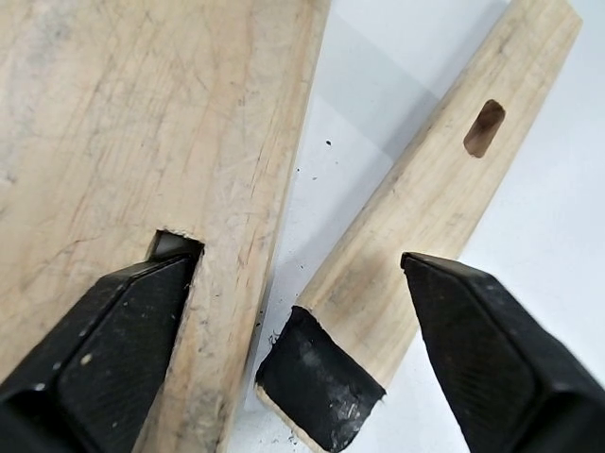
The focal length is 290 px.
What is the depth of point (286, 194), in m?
0.096
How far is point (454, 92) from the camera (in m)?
0.121
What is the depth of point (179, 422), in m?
0.080
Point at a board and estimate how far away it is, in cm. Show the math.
Location: (427, 207)
Opposite edges: (377, 189), (466, 239)
Apparent size = √((466 − 377)² + (239 − 189)²) = 102 px
Actual size ≈ 4.0 cm
Distance = focal length × actual size ÷ apparent size = 290 × 4.0 ÷ 102 = 11.4 cm
